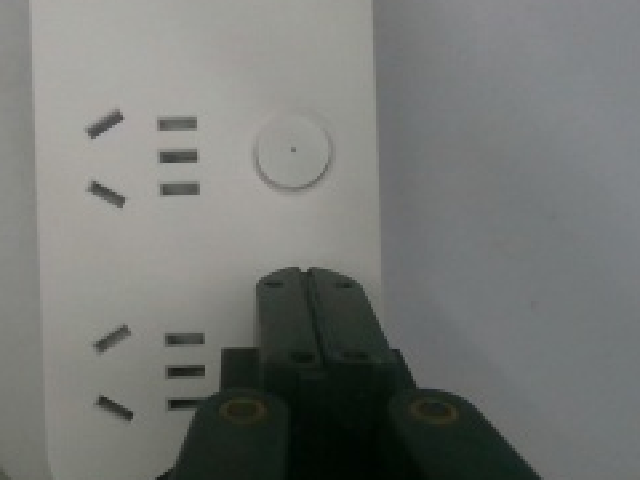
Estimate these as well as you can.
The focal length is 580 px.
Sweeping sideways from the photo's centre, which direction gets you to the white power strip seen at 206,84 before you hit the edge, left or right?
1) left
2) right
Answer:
1)
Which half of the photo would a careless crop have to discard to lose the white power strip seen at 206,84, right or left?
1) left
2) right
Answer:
1)
